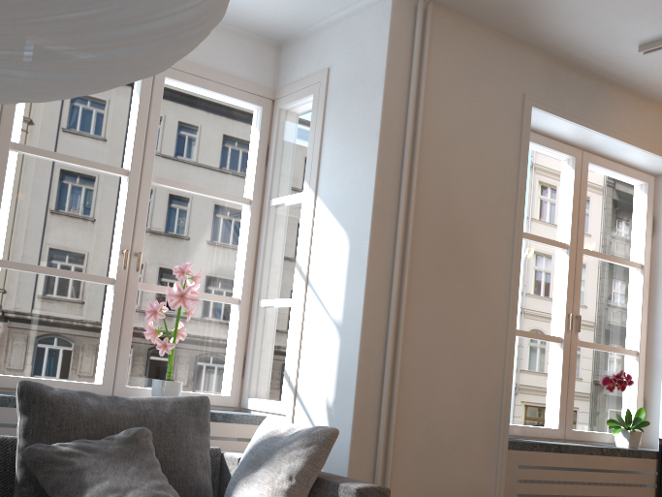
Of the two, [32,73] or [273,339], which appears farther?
[273,339]

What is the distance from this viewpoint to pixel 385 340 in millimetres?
3748

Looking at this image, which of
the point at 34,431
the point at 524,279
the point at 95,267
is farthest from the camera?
the point at 95,267

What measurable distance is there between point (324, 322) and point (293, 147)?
2803 cm

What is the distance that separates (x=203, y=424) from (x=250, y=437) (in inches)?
20.6

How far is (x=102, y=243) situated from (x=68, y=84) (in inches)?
2084

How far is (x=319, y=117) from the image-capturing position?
13.9 feet

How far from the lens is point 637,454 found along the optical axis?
15.5 ft

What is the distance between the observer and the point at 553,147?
4859 millimetres

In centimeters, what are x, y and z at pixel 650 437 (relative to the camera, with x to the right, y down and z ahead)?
(189, 112, 511)

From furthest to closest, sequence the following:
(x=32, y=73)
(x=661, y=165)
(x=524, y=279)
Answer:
(x=524, y=279) > (x=661, y=165) > (x=32, y=73)

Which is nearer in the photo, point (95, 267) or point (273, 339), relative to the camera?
point (273, 339)

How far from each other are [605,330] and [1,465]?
163 feet

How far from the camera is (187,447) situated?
3.43m

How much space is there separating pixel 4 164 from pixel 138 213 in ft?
2.16

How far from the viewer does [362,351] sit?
367cm

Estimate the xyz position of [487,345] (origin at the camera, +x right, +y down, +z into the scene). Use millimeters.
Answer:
(745, 464, 4110)

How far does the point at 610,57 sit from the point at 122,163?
51423 millimetres

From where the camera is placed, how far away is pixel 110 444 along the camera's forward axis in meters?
3.14

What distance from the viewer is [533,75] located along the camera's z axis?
4449 millimetres

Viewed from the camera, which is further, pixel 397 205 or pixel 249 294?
pixel 249 294

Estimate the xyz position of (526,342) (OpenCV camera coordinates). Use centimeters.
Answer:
(1102, 531, 4851)

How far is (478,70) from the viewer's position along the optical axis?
4.21m
